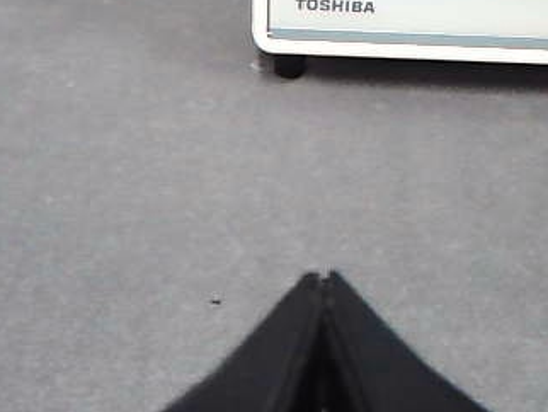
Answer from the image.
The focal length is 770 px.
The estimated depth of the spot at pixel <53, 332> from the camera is 29 centimeters.
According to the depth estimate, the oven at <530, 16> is 39 centimeters from the camera.
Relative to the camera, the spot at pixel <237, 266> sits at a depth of 32 centimeters.
